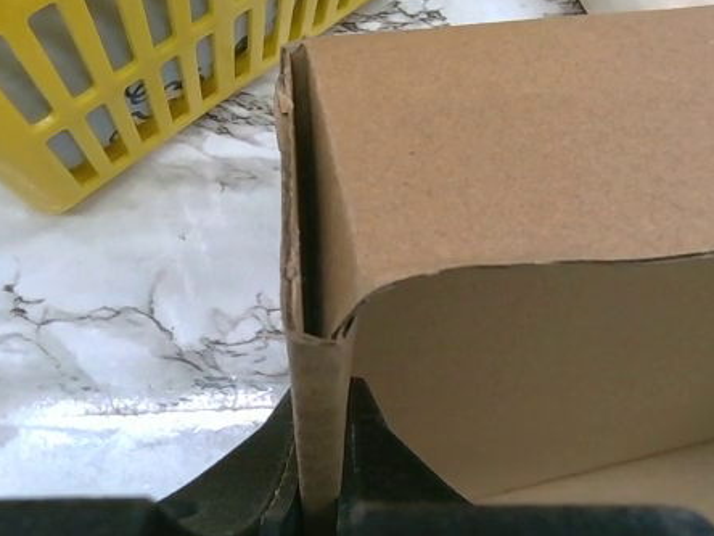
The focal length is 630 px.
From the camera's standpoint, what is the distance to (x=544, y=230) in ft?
0.27

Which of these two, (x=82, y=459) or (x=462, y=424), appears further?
(x=82, y=459)

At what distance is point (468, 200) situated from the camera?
0.280ft

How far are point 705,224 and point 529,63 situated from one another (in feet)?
0.15

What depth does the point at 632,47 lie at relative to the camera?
0.12 meters

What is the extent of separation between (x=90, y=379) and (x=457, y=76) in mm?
182

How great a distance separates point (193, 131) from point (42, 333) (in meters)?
0.10

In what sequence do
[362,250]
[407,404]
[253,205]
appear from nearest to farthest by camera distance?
1. [362,250]
2. [407,404]
3. [253,205]

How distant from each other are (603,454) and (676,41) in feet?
0.51

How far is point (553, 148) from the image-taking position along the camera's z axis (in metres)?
0.09

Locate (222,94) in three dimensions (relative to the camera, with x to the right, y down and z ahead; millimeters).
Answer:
(-53, -68, 255)

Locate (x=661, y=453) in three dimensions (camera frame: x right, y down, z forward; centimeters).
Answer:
(11.8, 7.1, 23.6)

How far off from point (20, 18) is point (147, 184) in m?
0.11

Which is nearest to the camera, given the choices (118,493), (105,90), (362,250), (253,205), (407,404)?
(362,250)

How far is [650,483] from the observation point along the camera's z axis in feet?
0.76

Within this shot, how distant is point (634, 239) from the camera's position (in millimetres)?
80

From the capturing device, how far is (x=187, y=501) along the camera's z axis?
75 millimetres

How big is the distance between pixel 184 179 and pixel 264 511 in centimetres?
20.9

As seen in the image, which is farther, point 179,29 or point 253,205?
point 253,205

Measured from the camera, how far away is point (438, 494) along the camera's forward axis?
79 mm

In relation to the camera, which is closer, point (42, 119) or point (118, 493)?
point (42, 119)

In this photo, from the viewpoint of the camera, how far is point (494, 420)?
192 mm

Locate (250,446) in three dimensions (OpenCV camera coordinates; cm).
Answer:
(-1.7, 2.8, 9.8)
